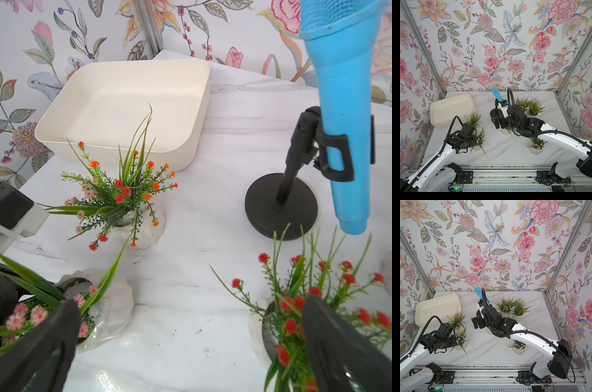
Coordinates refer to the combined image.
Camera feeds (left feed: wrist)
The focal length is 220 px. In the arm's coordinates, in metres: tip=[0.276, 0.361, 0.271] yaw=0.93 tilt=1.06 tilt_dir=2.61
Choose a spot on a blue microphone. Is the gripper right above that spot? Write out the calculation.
Blue microphone: at (338, 113)
Going straight down, the gripper lands at: (224, 338)
Error right in the image ≈ 0.115 m
Error up in the image ≈ 0.138 m
Image right, in the arm's axes = (cos(yaw), sin(yaw)) = (cos(0.93), sin(0.93)) = (0.598, 0.802)
Image up, in the arm's axes = (-sin(yaw), cos(yaw)) = (-0.802, 0.598)
Move = error right × image right + error up × image up = 0.115 × (0.598, 0.802) + 0.138 × (-0.802, 0.598) = (-0.042, 0.175) m
Goal = tip + move = (0.276, 0.361) + (-0.042, 0.175) = (0.234, 0.536) m
Length of the move = √((-0.042)² + 0.175²) = 0.180 m
Lined up (within 0.02 m)? 0.180 ≥ 0.02, so no
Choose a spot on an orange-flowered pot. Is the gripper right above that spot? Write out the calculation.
Orange-flowered pot: at (124, 202)
Going straight down, the gripper lands at: (224, 338)
Error right in the image ≈ -0.098 m
Error up in the image ≈ 0.124 m
Image right, in the arm's axes = (cos(yaw), sin(yaw)) = (cos(0.93), sin(0.93)) = (0.598, 0.802)
Image up, in the arm's axes = (-sin(yaw), cos(yaw)) = (-0.802, 0.598)
Move = error right × image right + error up × image up = -0.098 × (0.598, 0.802) + 0.124 × (-0.802, 0.598) = (-0.158, -0.004) m
Goal = tip + move = (0.276, 0.361) + (-0.158, -0.004) = (0.118, 0.357) m
Length of the move = √((-0.158)² + (-0.004)²) = 0.158 m
Lined up (within 0.02 m)? 0.158 ≥ 0.02, so no
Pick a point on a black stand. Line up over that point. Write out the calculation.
Black stand: at (280, 209)
Going straight down, the gripper lands at: (224, 338)
Error right in the image ≈ 0.104 m
Error up in the image ≈ 0.166 m
Image right, in the arm's axes = (cos(yaw), sin(yaw)) = (cos(0.93), sin(0.93)) = (0.598, 0.802)
Image up, in the arm's axes = (-sin(yaw), cos(yaw)) = (-0.802, 0.598)
Move = error right × image right + error up × image up = 0.104 × (0.598, 0.802) + 0.166 × (-0.802, 0.598) = (-0.071, 0.183) m
Goal = tip + move = (0.276, 0.361) + (-0.071, 0.183) = (0.205, 0.544) m
Length of the move = √((-0.071)² + 0.183²) = 0.196 m
Lined up already (within 0.02 m)? 0.196 ≥ 0.02, so no
